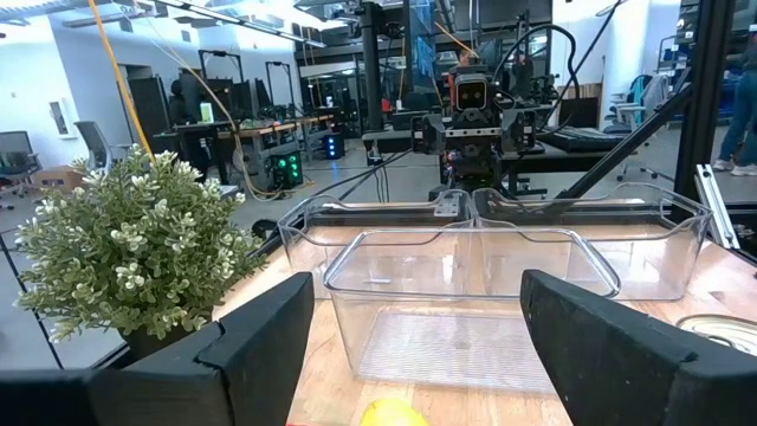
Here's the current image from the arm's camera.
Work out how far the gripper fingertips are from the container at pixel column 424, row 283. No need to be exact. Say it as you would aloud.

thirty-eight centimetres

